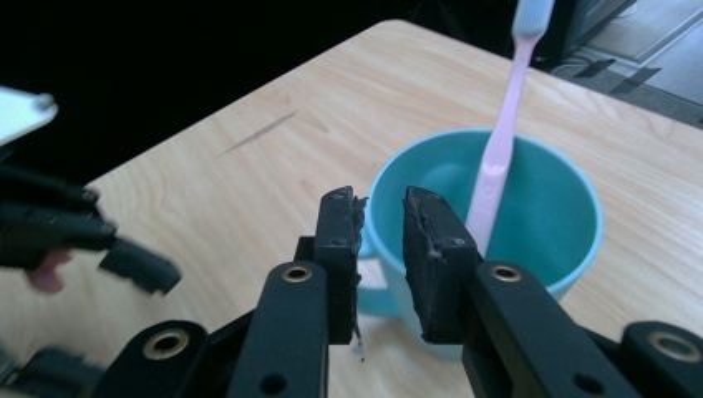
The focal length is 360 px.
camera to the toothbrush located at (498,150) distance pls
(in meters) about 0.156 meters
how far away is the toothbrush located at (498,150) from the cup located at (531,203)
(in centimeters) about 3.5 centimeters
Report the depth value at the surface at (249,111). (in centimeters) about 38.5 centimeters
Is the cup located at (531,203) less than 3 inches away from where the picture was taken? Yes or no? no
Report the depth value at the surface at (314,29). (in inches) about 40.5 inches
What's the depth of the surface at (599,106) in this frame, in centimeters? about 30.4 centimeters
